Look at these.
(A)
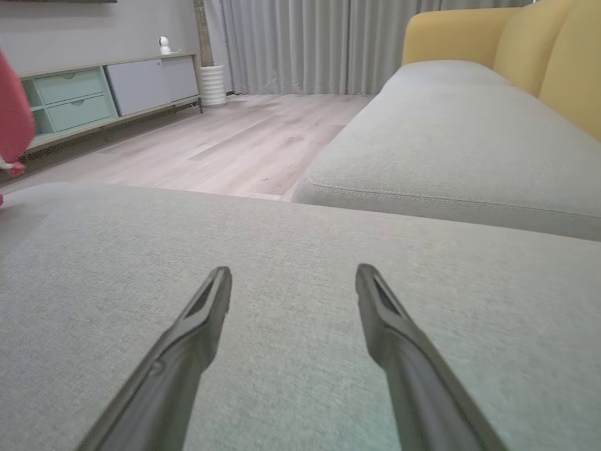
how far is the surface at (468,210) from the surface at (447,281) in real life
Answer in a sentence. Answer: The real-world distance between the surface at (447,281) and the surface at (468,210) is approximately 26.0 cm.
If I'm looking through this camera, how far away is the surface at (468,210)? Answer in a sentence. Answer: The surface at (468,210) has a depth from the camera of 43.4 cm.
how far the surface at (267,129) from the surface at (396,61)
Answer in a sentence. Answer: As the crow flies, the surface at (267,129) to the surface at (396,61) is 175.1 cm.
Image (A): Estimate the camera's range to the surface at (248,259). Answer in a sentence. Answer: The surface at (248,259) appears at a camera distance of 24.5 cm.
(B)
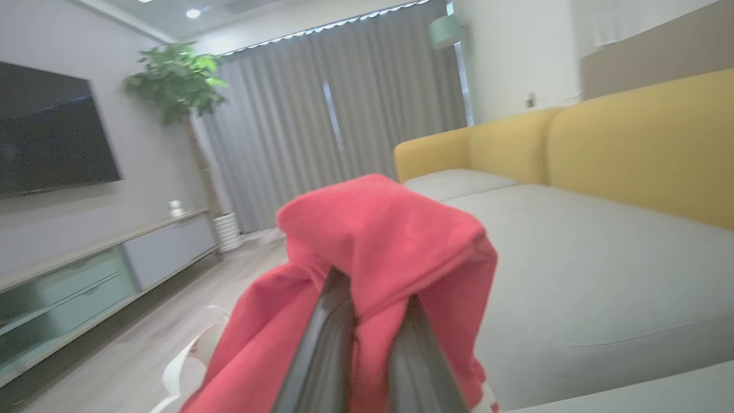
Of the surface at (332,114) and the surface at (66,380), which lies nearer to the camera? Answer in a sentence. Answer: Comparing the surface at (332,114) and the surface at (66,380), the smaller distance from the camera belongs to the surface at (66,380).
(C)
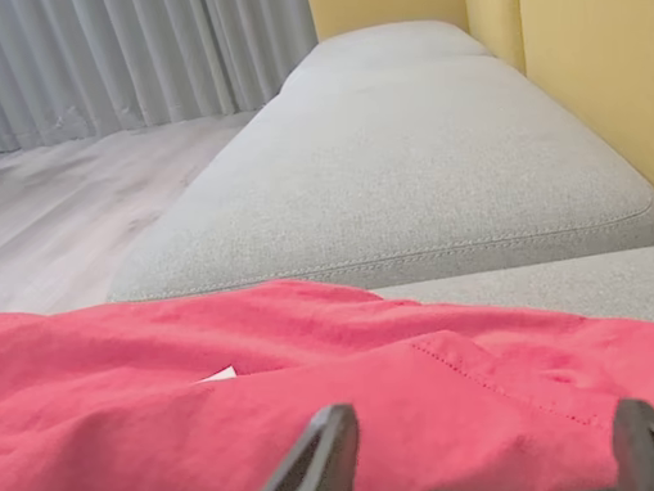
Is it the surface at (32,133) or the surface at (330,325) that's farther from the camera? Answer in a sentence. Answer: Looking at the surface at (32,133) and the surface at (330,325), the one further back is the surface at (32,133).
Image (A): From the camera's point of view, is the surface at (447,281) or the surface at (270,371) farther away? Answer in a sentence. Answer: Comparing how far the surface at (270,371) and the surface at (447,281) are from the camera, the farther is the surface at (447,281).
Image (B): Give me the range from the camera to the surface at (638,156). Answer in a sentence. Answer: Seen from the camera, the surface at (638,156) lies at a depth of 88.2 cm.
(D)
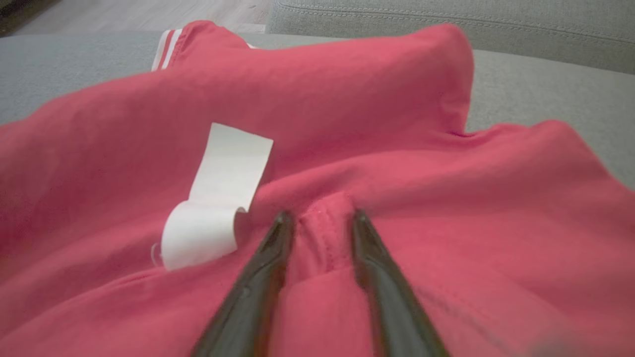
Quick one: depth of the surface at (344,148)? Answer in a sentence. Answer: From the lens, the surface at (344,148) is about 11.2 cm away.
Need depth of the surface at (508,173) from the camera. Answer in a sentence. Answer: By my estimate, the surface at (508,173) is 9.6 cm from the camera.
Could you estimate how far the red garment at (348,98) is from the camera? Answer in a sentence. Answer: The depth of the red garment at (348,98) is 10.3 cm.
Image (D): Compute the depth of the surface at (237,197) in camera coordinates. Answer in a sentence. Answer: The surface at (237,197) sits 10.2 cm from the camera.
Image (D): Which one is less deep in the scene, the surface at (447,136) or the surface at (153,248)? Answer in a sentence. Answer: In the comparison between the surface at (447,136) and the surface at (153,248), the closer to the camera is the surface at (153,248).
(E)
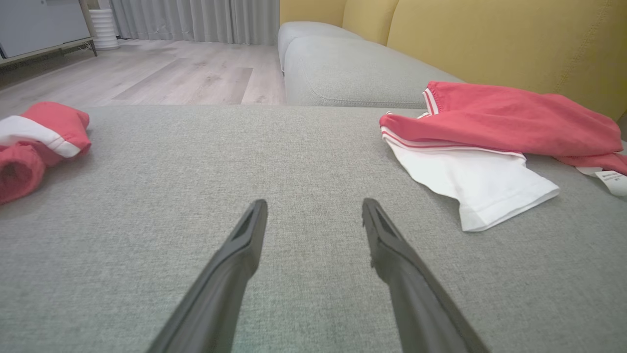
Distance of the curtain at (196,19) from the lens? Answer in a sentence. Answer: Looking through the camera, the curtain at (196,19) is about 291.5 cm away.
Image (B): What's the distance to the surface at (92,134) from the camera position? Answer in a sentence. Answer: The surface at (92,134) is at a depth of 196.0 cm.
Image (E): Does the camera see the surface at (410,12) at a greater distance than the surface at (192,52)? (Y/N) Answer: N
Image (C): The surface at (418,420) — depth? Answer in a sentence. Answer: The range from the camera to the surface at (418,420) is 21.4 cm.
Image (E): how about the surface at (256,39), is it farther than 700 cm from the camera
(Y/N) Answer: N
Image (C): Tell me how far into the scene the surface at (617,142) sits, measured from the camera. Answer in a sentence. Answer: The surface at (617,142) is at a depth of 75.2 cm.
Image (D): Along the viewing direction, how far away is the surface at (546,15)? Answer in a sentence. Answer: From the lens, the surface at (546,15) is about 26.1 cm away.
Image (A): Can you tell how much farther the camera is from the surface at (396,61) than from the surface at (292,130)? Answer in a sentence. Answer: Measured from the camera, the surface at (396,61) sits behind the surface at (292,130) by 99.0 cm.
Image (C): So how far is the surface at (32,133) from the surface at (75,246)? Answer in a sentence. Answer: Between the surface at (32,133) and the surface at (75,246), the distance is 216.8 cm.
